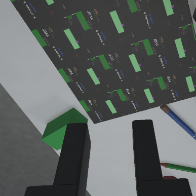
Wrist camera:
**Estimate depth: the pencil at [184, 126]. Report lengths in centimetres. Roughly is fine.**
38 cm

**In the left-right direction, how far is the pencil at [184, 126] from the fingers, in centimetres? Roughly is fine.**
right: 11 cm

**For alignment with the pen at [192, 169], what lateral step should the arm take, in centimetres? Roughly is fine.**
right: 15 cm

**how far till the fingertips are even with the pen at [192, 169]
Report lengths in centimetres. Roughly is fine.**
16 cm

